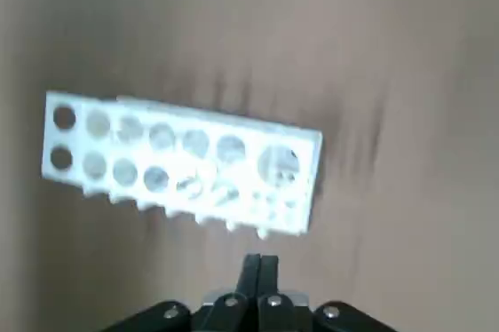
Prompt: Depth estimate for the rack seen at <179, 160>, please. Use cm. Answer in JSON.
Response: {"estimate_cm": 25.8}

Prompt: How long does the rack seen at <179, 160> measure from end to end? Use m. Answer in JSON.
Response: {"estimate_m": 0.238}

